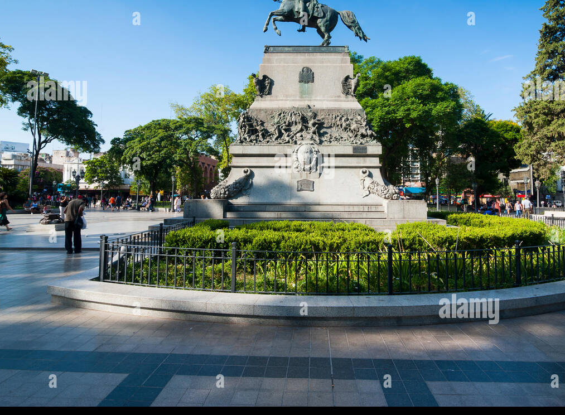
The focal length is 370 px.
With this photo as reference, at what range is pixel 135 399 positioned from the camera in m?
3.79

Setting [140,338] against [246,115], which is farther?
[246,115]

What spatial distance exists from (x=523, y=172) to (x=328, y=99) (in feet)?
195

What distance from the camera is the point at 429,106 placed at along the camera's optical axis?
3053 cm

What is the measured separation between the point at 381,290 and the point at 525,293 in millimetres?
2484

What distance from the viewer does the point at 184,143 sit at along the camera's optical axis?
4572cm

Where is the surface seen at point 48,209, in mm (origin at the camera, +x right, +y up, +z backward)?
(-17185, -90, -28242)

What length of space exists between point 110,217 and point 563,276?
33.3m

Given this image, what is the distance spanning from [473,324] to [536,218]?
758 inches

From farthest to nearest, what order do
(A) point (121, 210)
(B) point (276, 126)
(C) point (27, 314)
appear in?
(A) point (121, 210)
(B) point (276, 126)
(C) point (27, 314)

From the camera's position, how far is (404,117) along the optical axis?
3168cm

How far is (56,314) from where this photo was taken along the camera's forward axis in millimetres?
6600

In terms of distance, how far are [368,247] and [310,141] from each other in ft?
28.7

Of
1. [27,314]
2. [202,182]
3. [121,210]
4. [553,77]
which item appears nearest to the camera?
[27,314]

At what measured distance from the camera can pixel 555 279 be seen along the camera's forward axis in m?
7.27

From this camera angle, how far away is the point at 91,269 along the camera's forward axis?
9166 millimetres

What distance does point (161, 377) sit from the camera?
4.26 m

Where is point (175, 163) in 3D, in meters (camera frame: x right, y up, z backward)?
(-13.50, 5.73, -47.64)

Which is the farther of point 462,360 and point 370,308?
point 370,308

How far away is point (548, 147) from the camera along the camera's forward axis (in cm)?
3348

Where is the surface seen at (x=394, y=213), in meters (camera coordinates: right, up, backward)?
(4.27, -0.23, -13.74)

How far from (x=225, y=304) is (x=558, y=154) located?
38.7m

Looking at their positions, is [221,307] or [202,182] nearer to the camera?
[221,307]
